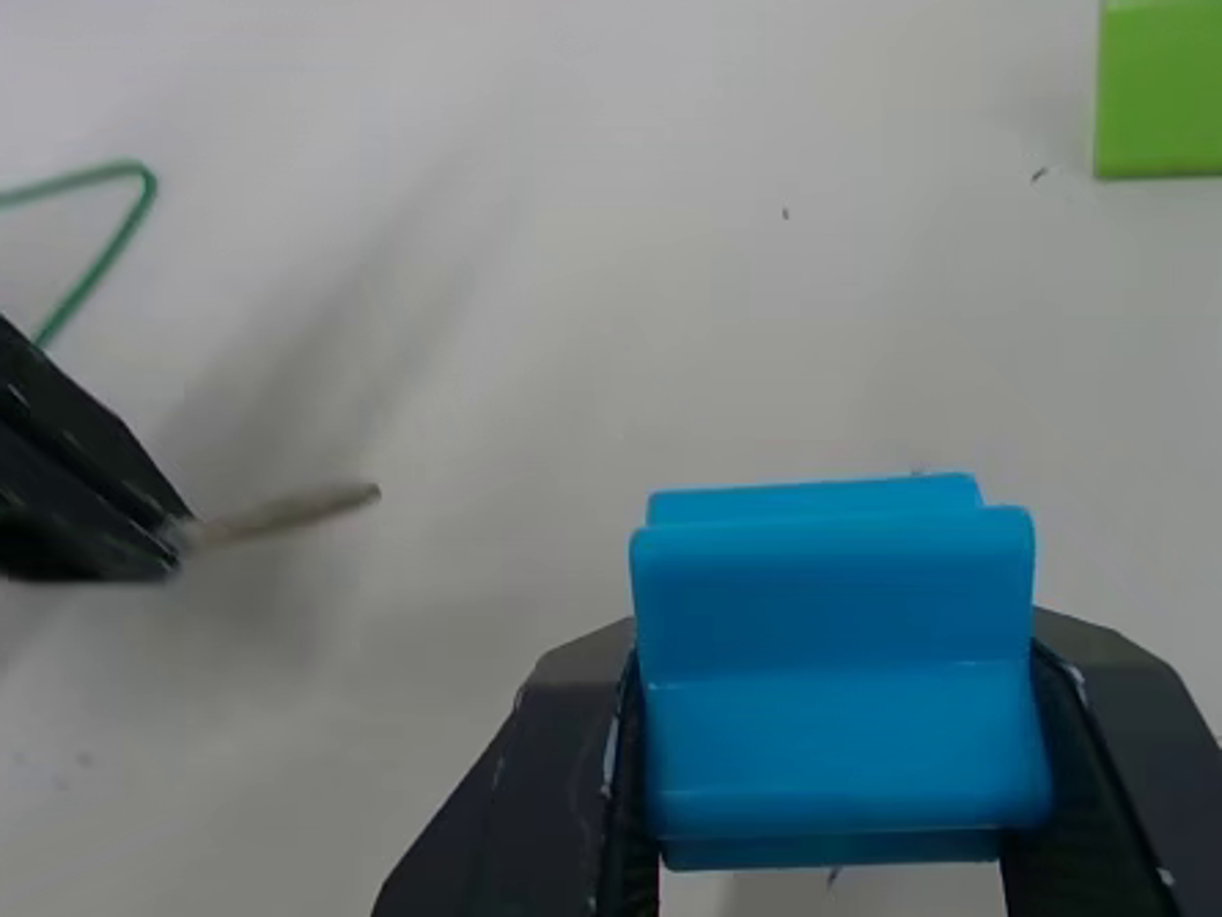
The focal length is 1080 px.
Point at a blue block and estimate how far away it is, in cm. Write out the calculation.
Location: (830, 627)
Edges: (647, 686), (1025, 663)
Size in the image = √((1025 − 647)² + (686 − 663)²) = 379 px
Actual size ≈ 2.8 cm
Depth = focal length × actual size ÷ size in the image = 1080 × 2.8 ÷ 379 = 8.0 cm
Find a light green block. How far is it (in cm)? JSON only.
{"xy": [1184, 50], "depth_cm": 19.6}
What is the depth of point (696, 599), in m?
0.081
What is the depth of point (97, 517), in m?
0.136
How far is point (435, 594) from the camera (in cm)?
18.1
